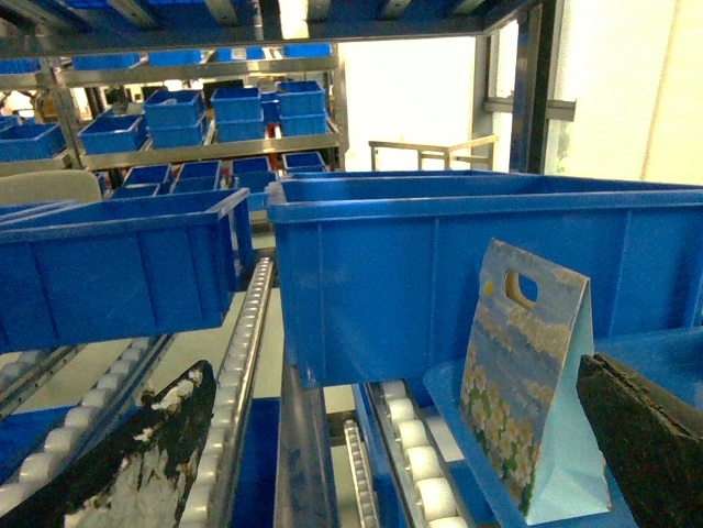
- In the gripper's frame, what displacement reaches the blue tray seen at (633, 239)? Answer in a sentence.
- Move the gripper 10.1 in to the right, 4.8 in down and 12.2 in forward.
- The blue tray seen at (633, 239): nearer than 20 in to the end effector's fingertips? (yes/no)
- Yes.
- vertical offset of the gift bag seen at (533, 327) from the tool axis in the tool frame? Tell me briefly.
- Shift 3.9 in down.
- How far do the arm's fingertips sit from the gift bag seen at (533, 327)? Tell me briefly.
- Around 7.8 in, I'd say.
